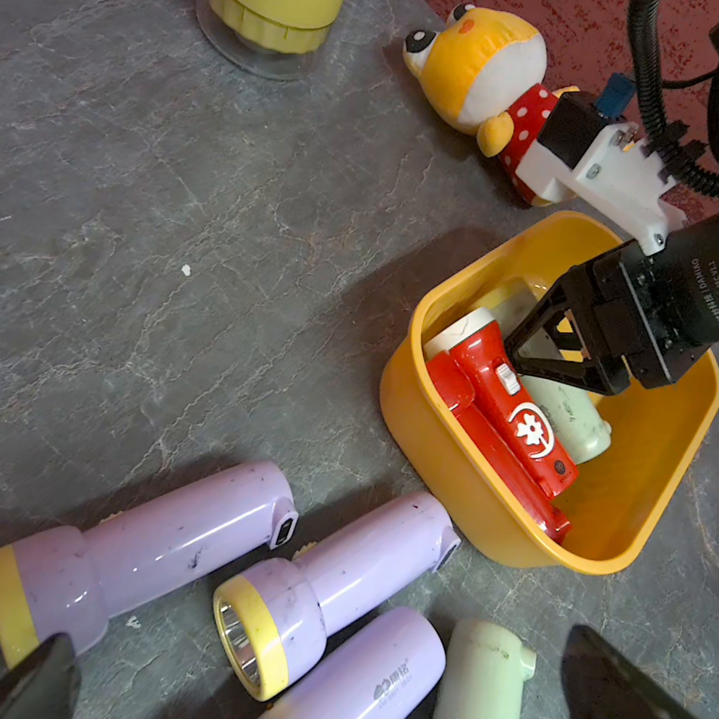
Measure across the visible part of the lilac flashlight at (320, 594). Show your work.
Real size ≈ 12.0 cm
Endpoints: (226, 653), (447, 515)
Size in the image = √((447 − 226)² + (653 − 515)²) = 261 px
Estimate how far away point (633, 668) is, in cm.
8.0
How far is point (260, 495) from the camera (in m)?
0.219
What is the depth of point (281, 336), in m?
0.302
